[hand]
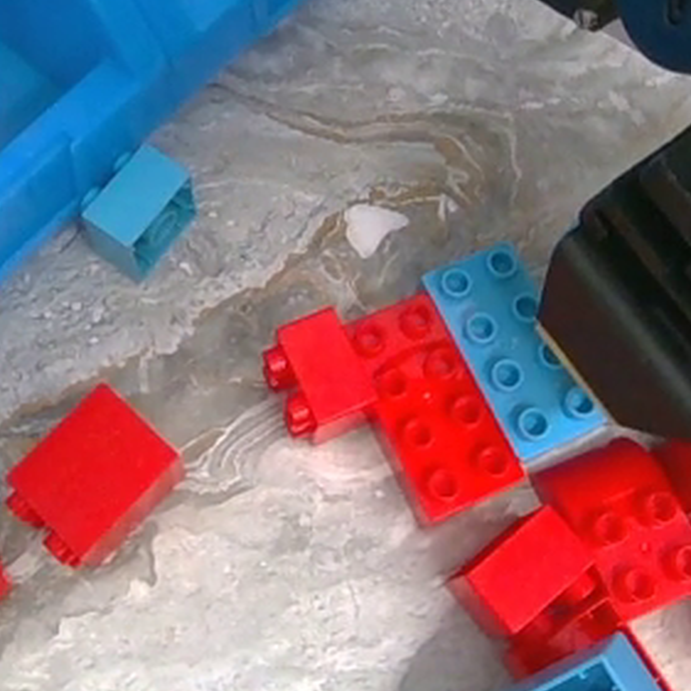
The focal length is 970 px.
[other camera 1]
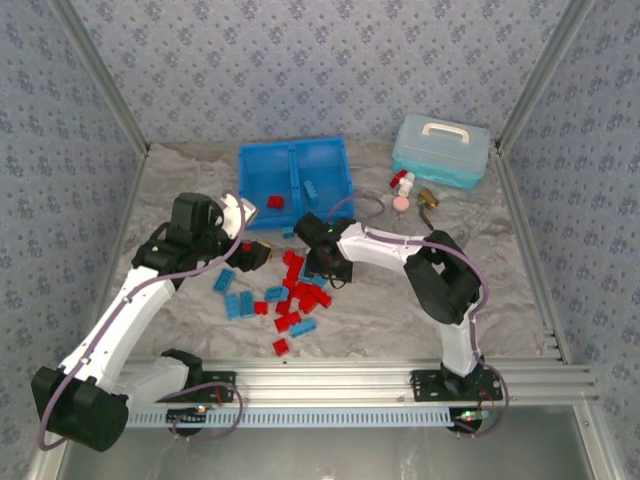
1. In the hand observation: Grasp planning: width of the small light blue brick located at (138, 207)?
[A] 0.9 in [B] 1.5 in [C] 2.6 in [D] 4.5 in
[B] 1.5 in
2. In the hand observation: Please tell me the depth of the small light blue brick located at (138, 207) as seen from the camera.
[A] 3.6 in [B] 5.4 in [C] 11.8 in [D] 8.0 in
[C] 11.8 in
